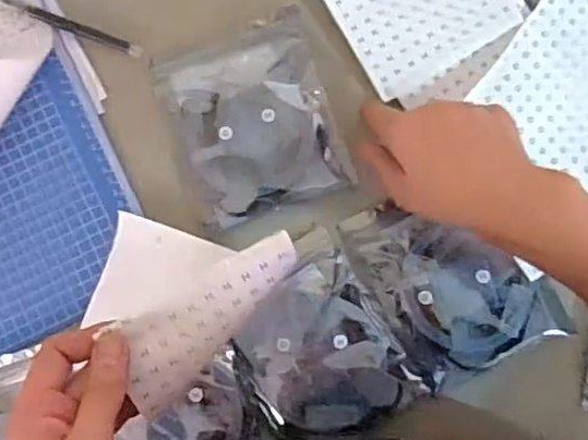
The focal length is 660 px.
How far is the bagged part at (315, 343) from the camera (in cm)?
49.8
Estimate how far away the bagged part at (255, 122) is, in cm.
51.6
